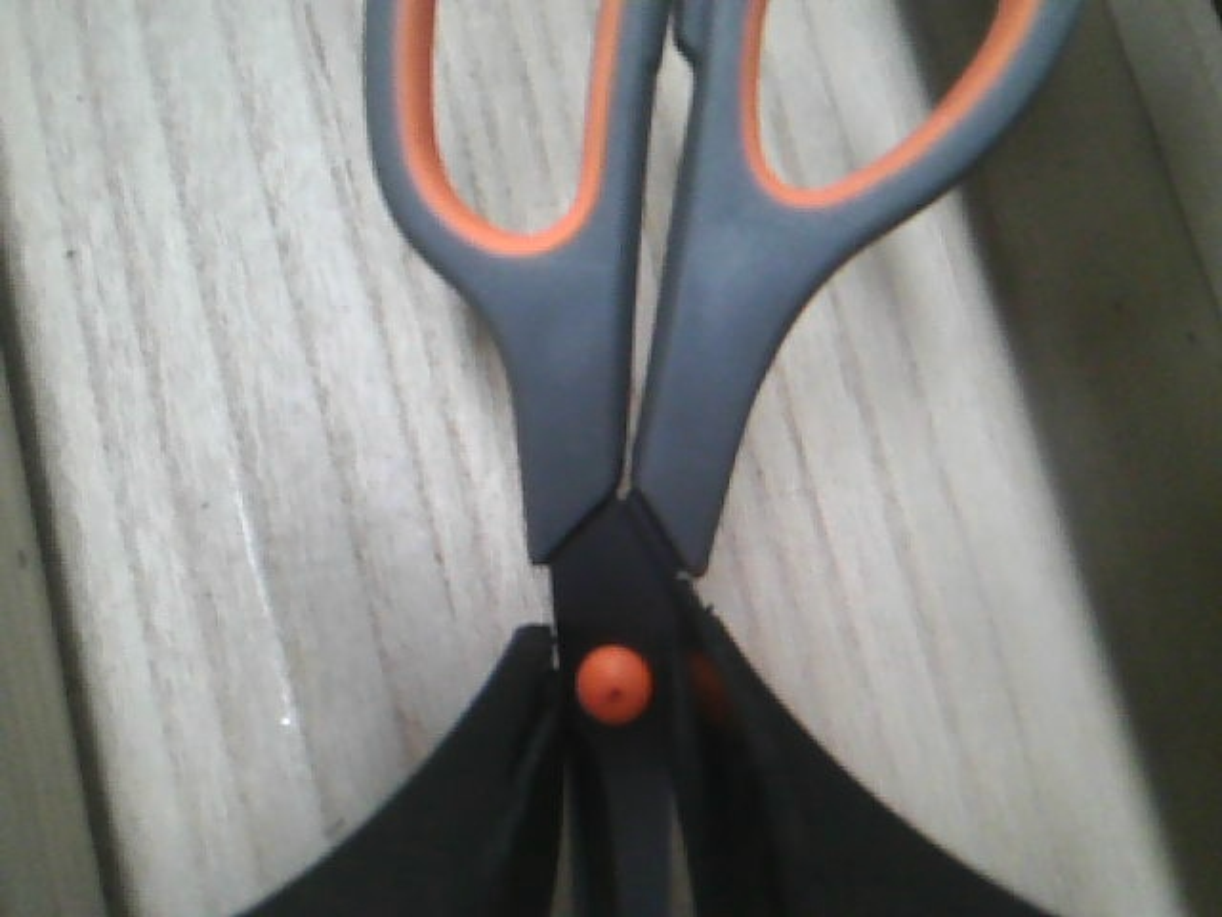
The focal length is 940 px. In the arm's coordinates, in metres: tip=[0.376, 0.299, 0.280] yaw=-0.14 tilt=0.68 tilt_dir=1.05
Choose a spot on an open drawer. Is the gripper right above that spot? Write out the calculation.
Open drawer: pixel (231, 480)
Going straight down, the gripper lands at: (629, 694)
Offset right in the picture ≈ -0.052 m
Offset up in the picture ≈ 0.033 m
Picture right, in the arm's axes = (cos(yaw), sin(yaw)) = (cos(-0.14), sin(-0.14)) = (0.990, -0.140)
Picture up, in the arm's axes = (-sin(yaw), cos(yaw)) = (0.140, 0.990)
Move = offset right * picture right + offset up * picture up = -0.052 * (0.990, -0.140) + 0.033 * (0.140, 0.990) = (-0.047, 0.040) m
New position = tip + move = (0.376, 0.299) + (-0.047, 0.040) = (0.329, 0.339) m
Distance to move = sqrt((-0.047)^2 + 0.040^2) = 0.062 m
Lined up (within 0.02 m)? 0.062 >= 0.02, so no
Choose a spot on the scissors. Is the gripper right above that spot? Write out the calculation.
Scissors: pixel (631, 344)
Going straight down, the gripper lands at: (629, 694)
Offset right in the picture ≈ -0.004 m
Offset up in the picture ≈ 0.040 m
Picture right, in the arm's axes = (cos(yaw), sin(yaw)) = (cos(-0.14), sin(-0.14)) = (0.990, -0.140)
Picture up, in the arm's axes = (-sin(yaw), cos(yaw)) = (0.140, 0.990)
Move = offset right * picture right + offset up * picture up = -0.004 * (0.990, -0.140) + 0.040 * (0.140, 0.990) = (0.002, 0.040) m
New position = tip + move = (0.376, 0.299) + (0.002, 0.040) = (0.378, 0.339) m
Distance to move = sqrt(0.002^2 + 0.040^2) = 0.040 m
Lined up (within 0.02 m)? 0.040 >= 0.02, so no
